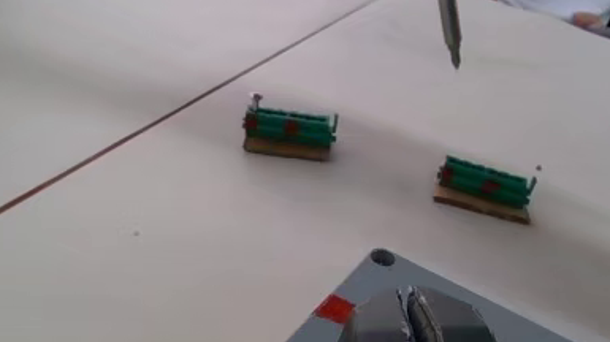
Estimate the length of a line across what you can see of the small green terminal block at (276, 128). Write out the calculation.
Real size ≈ 4.8 cm
Edge pixels: (244, 120), (333, 143)
Apparent size = √((333 − 244)² + (143 − 120)²) = 92 px
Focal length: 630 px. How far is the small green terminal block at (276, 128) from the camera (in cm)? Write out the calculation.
Depth = focal length × real size / apparent size = 630 × 4.8 / 92 = 32.9 cm
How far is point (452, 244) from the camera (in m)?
0.297
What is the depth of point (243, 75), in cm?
40.0
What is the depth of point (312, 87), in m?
0.397
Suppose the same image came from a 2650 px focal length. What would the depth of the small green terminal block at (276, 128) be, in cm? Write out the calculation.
Depth = focal length × real size / apparent size = 2650 × 4.8 / 92 = 138.3 cm
